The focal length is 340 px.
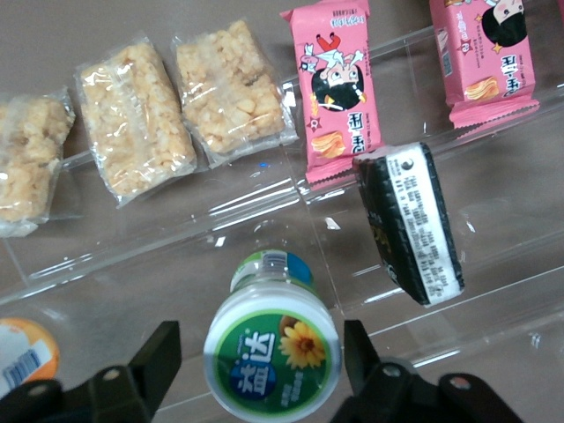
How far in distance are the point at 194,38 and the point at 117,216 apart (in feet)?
0.529

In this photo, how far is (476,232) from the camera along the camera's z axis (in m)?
0.299

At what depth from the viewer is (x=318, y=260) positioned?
0.978ft

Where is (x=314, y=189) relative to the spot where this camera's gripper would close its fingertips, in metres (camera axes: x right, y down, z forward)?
(0.030, -0.069, 0.084)

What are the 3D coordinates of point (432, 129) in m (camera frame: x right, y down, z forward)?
(0.124, -0.070, 0.287)

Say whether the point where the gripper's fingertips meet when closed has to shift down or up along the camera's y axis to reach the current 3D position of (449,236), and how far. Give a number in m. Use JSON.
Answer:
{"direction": "up", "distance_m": 0.042}

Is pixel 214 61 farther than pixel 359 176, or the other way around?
pixel 214 61

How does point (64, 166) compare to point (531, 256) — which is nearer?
point (64, 166)

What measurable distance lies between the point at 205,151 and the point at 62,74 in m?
0.152

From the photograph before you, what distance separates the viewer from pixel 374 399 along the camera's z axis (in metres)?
0.085

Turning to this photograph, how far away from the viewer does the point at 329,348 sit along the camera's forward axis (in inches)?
5.16

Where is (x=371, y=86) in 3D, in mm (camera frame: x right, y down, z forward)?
(56, -81, 220)

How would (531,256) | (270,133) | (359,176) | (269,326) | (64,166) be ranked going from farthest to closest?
(531,256), (64,166), (270,133), (359,176), (269,326)

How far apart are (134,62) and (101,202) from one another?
0.119 meters

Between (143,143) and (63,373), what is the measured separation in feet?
0.754

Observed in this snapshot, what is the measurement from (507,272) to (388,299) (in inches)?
4.35

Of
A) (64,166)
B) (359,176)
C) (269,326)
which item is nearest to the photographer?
(269,326)

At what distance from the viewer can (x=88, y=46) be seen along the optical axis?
275 mm

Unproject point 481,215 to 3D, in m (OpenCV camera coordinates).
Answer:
(0.172, 0.003, 0.297)

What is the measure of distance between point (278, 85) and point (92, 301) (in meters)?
0.245

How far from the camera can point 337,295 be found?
302 millimetres

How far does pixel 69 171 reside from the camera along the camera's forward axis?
0.904 ft

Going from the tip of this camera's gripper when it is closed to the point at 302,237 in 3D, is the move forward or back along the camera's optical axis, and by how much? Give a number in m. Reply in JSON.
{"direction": "forward", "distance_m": 0.140}

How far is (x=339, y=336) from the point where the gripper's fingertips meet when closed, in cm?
16.8

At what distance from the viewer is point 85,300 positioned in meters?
0.298

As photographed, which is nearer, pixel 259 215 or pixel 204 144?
pixel 204 144

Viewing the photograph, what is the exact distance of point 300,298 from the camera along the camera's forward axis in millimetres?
133
